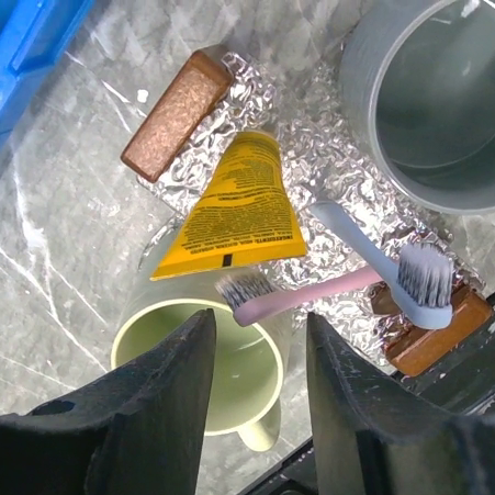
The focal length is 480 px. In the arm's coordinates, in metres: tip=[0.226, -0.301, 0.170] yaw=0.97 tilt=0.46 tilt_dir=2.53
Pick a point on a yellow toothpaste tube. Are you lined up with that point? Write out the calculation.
Yellow toothpaste tube: pixel (240, 231)
Spot straight below the gripper: (270, 189)
Gap right in the picture ~ -0.006 m
Gap up in the picture ~ 0.026 m, after correcting for the viewing angle (in raw pixels, the point is below the landing spot)
Picture right, in the arm's axes = (cos(yaw), sin(yaw)) = (cos(0.97), sin(0.97)) = (0.565, 0.825)
Picture up, in the arm's axes = (-sin(yaw), cos(yaw)) = (-0.825, 0.565)
Move = gap right * picture right + gap up * picture up = -0.006 * (0.565, 0.825) + 0.026 * (-0.825, 0.565) = (-0.025, 0.010) m
New position = tip + move = (0.226, -0.301) + (-0.025, 0.010) = (0.201, -0.291) m
Distance to move = sqrt((-0.025)**2 + 0.010**2) = 0.027 m
Lined up (within 0.02 m)? 0.027 >= 0.02, so no
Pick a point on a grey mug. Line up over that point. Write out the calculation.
Grey mug: pixel (473, 74)
Spot straight below the gripper: (270, 189)
Gap right in the picture ~ 0.109 m
Gap up in the picture ~ 0.069 m
Picture right, in the arm's axes = (cos(yaw), sin(yaw)) = (cos(0.97), sin(0.97)) = (0.565, 0.825)
Picture up, in the arm's axes = (-sin(yaw), cos(yaw)) = (-0.825, 0.565)
Move = gap right * picture right + gap up * picture up = 0.109 * (0.565, 0.825) + 0.069 * (-0.825, 0.565) = (0.005, 0.129) m
New position = tip + move = (0.226, -0.301) + (0.005, 0.129) = (0.231, -0.172) m
Distance to move = sqrt(0.005**2 + 0.129**2) = 0.129 m
Lined up before moving (within 0.02 m)? 0.129 >= 0.02, so no
